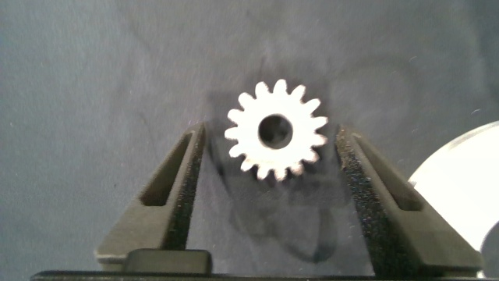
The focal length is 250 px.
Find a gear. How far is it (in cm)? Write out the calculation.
Location: (277, 105)
Edges: (229, 128), (315, 131)
Span in the image = sqrt((315 - 229)^2 + (131 - 128)^2) = 86 px
Real span ≈ 3.7 cm
Distance from the camera = focal length * real span / span in the image = 250 * 3.7 / 86 = 10.8 cm
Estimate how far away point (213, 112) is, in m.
0.132
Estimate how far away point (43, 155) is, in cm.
14.1
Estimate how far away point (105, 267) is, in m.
0.063
